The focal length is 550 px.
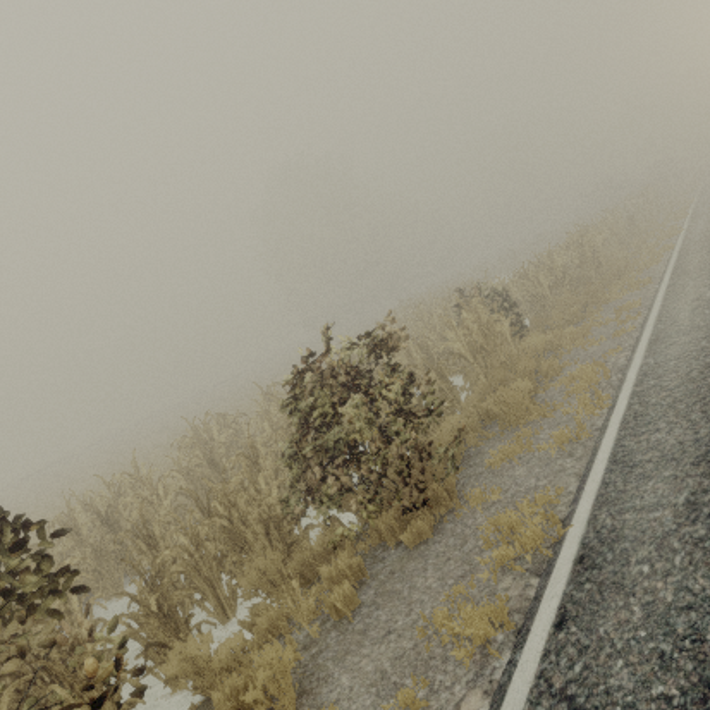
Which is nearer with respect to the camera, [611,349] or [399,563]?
[399,563]

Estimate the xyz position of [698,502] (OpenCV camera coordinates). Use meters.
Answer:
(2.76, 1.18, 4.13)

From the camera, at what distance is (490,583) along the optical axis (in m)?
4.96

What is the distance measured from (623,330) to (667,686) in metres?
8.55

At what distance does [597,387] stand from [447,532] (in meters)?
3.71

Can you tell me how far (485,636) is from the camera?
433cm

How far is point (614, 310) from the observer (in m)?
12.2

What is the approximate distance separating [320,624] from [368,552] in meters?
1.18

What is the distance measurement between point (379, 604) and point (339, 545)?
175 centimetres

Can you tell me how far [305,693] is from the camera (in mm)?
4880

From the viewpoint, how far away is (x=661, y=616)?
131 inches

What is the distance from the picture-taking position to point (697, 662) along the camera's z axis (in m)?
2.91

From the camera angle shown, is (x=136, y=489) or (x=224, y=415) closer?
(x=136, y=489)

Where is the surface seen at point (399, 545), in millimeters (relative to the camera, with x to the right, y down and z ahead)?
(569, 2223, 6570)

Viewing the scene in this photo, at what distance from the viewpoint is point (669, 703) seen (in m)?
2.79

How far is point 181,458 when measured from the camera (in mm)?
12279

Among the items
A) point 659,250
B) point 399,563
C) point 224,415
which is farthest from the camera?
point 659,250

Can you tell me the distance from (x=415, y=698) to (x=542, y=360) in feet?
26.0

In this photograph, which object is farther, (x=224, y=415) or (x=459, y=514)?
(x=224, y=415)

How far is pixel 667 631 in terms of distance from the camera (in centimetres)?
320

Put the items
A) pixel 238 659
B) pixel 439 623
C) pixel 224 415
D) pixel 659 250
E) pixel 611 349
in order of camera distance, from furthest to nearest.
1. pixel 659 250
2. pixel 224 415
3. pixel 611 349
4. pixel 238 659
5. pixel 439 623
